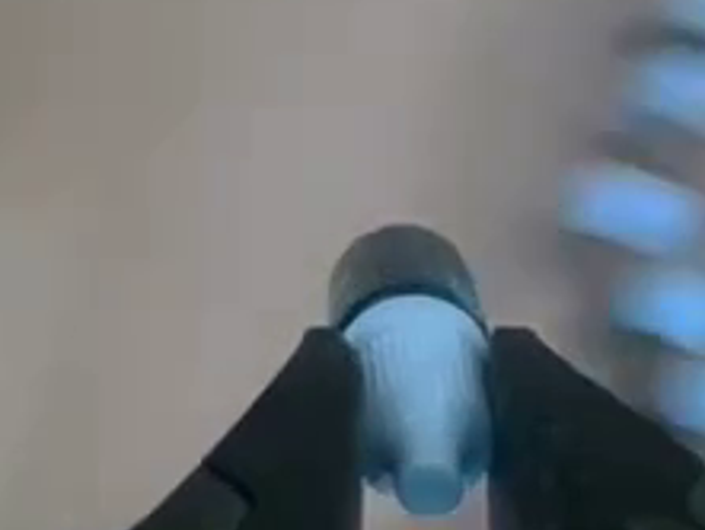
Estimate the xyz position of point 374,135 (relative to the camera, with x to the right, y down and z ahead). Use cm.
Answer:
(0.6, -3.8, 30.2)

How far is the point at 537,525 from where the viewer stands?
78 millimetres

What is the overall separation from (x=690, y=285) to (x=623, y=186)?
31mm

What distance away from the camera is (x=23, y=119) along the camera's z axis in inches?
11.04

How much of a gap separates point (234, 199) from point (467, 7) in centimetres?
9.7

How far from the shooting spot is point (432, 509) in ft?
0.313

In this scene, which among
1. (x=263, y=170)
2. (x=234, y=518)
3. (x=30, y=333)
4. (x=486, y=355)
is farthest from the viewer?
(x=263, y=170)

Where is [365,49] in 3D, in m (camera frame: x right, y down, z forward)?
(0.003, -0.064, 0.308)

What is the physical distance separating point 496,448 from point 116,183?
0.210 metres

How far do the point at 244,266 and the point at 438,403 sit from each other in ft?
0.631

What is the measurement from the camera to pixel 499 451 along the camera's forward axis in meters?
0.090

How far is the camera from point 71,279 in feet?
0.897

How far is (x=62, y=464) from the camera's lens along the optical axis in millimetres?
262

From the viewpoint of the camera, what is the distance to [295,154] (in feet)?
0.971

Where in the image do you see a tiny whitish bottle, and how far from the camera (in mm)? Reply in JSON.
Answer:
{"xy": [406, 413], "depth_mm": 96}

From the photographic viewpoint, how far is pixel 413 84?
1.015ft

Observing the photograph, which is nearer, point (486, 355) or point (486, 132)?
point (486, 355)

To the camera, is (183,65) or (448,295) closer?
(448,295)
